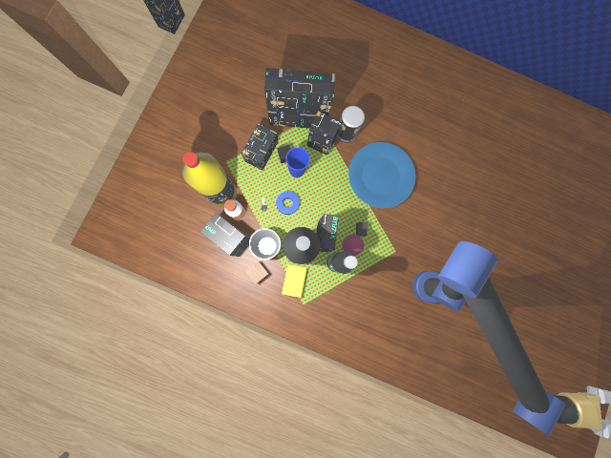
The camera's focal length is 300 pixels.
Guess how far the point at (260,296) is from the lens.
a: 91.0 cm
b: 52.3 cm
a
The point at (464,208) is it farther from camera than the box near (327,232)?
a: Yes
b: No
a
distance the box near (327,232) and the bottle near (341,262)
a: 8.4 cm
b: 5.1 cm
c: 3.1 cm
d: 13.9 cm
a
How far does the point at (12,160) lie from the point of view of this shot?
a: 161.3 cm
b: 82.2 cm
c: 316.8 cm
a
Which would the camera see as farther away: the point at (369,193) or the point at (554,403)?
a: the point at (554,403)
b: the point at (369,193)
b
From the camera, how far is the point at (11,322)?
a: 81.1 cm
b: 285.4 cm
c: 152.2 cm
c
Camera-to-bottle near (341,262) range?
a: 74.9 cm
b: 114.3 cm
a
